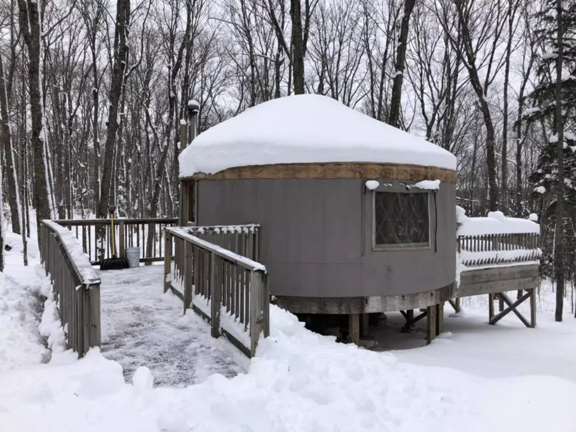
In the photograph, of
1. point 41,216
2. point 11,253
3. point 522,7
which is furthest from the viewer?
point 522,7

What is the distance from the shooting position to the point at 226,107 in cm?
2477

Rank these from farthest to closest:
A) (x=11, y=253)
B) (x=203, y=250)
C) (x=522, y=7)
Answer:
(x=522, y=7)
(x=11, y=253)
(x=203, y=250)

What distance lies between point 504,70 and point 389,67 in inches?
196

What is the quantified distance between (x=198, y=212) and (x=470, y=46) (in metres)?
13.0

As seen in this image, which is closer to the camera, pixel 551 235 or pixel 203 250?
pixel 203 250

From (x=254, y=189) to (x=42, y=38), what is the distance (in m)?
7.11

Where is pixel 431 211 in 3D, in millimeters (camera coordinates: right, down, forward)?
(2069, -68, 6500)

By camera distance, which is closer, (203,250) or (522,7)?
(203,250)

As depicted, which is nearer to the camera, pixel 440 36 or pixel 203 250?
pixel 203 250

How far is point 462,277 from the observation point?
8.01 metres

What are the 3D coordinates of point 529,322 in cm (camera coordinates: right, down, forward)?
(584, 257, 1088)

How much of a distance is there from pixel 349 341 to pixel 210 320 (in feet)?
9.45

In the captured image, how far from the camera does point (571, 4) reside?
11859mm

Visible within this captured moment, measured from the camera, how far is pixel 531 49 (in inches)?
715

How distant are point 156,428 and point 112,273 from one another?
533 centimetres

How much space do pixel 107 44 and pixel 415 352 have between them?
53.9 feet

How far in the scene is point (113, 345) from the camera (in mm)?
3879

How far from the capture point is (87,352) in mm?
3254

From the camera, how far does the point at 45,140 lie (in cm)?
895

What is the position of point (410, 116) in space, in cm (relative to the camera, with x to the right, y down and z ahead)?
(689, -559, 2530)

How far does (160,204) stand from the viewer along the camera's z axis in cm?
2923

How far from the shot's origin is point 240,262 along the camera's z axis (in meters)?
3.57
